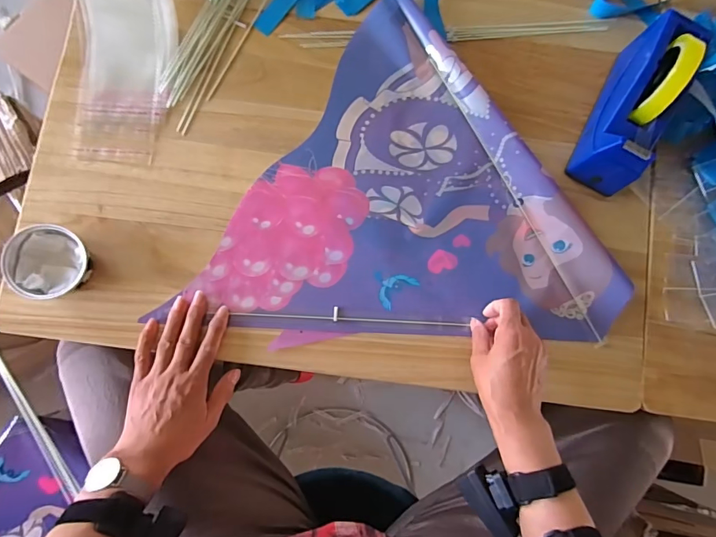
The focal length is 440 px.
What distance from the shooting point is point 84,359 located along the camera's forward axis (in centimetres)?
53.0

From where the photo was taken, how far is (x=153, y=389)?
48.2 cm

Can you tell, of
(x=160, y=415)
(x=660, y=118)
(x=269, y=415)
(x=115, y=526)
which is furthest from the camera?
(x=269, y=415)

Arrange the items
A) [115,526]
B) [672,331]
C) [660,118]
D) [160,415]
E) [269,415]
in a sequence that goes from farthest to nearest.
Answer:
[269,415] > [672,331] > [660,118] > [160,415] > [115,526]

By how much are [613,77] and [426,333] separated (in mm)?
432

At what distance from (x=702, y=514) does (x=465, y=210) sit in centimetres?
73.7

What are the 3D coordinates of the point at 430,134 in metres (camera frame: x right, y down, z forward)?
(0.096, -0.176, 0.583)

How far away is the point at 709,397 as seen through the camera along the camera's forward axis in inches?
22.36

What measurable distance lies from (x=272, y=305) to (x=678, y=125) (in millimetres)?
576

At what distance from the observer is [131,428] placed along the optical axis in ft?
1.524

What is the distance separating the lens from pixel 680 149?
59.1 centimetres

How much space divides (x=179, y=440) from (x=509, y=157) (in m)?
0.518

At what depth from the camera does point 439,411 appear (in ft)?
3.480

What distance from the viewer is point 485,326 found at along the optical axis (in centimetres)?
53.1

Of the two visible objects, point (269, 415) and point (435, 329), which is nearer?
point (435, 329)

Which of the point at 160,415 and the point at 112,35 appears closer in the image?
the point at 160,415

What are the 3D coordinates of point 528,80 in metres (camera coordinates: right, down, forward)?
(0.241, -0.264, 0.618)

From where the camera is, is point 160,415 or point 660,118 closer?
point 160,415

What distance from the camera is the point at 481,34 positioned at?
2.002 ft

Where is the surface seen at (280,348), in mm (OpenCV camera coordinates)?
(-91, 95, 518)

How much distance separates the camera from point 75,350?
0.535m

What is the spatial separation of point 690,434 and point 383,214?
699 mm

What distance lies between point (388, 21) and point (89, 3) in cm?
36.8
